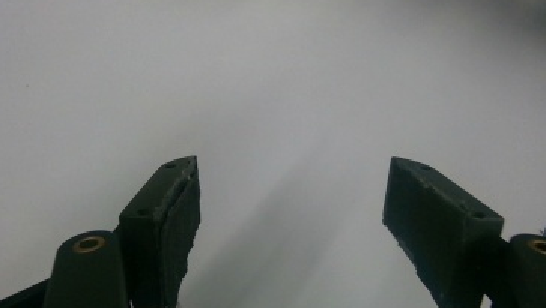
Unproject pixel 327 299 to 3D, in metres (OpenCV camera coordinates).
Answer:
(0.027, 0.074, 0.164)

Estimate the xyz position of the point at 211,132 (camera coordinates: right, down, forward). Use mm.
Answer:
(-38, -13, 202)

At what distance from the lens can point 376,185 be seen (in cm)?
20.1

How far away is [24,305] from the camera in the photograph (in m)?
0.059

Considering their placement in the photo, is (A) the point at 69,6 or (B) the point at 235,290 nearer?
(B) the point at 235,290

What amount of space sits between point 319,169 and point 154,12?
17.1 centimetres

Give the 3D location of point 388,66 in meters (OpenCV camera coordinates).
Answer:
(0.088, -0.066, 0.252)

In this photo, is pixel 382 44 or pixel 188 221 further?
pixel 382 44

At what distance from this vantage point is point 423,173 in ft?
0.297

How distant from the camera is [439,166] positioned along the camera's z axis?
0.215 meters

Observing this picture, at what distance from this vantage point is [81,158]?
182 mm

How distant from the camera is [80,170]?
17.8 centimetres

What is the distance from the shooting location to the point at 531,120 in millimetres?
246

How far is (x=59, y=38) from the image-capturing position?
220 millimetres

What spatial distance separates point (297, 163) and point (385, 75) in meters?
0.105

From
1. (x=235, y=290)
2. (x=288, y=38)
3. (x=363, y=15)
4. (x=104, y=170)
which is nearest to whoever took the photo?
(x=235, y=290)

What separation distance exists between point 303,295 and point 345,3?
0.772ft

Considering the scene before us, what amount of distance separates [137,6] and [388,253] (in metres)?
0.244

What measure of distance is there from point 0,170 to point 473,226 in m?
0.216

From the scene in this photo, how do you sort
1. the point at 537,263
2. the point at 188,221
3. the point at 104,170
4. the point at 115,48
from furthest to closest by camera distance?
the point at 115,48 > the point at 104,170 > the point at 188,221 > the point at 537,263

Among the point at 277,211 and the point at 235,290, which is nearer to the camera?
the point at 235,290

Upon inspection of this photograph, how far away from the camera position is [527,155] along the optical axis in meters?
0.230

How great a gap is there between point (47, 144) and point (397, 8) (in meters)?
0.287
